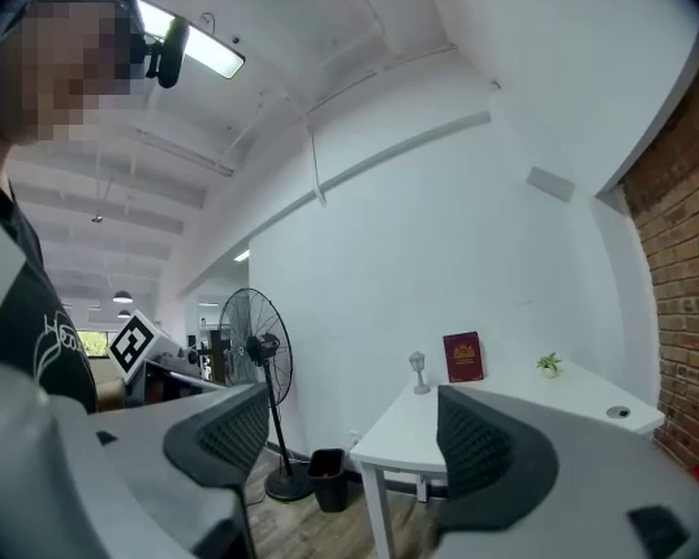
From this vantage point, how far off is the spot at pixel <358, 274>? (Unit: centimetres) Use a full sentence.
Looking through the camera, the spot at pixel <358, 274> is about 117.2 centimeters away.
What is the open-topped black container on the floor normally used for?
Holding trash
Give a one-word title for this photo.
Workspace
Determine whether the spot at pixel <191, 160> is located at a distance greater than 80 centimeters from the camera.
yes
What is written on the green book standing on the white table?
The book standing on the white table is dark red, not green, and its gold lettering is too unclear to read.
